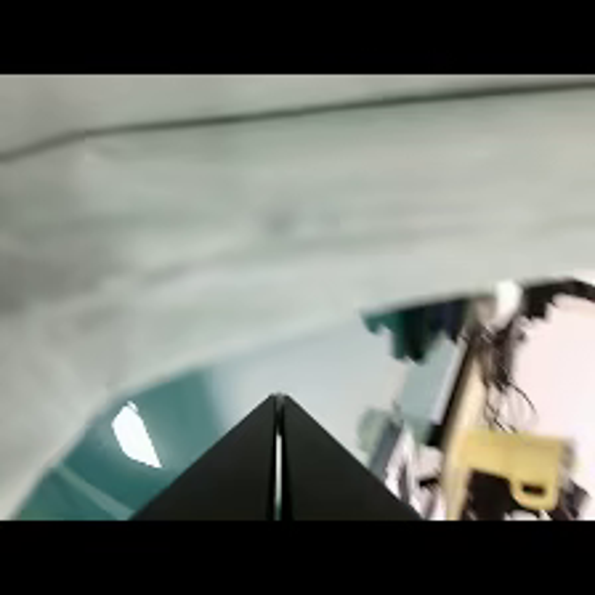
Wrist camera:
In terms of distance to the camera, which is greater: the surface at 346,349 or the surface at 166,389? The surface at 346,349
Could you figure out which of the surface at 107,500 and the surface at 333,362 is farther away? The surface at 333,362
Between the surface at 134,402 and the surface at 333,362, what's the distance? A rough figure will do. ~238 mm
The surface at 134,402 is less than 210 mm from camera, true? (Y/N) N
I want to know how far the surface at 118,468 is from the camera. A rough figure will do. ~272 mm
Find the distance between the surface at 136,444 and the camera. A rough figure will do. ~280 mm
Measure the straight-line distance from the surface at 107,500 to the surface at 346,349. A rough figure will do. ~279 mm
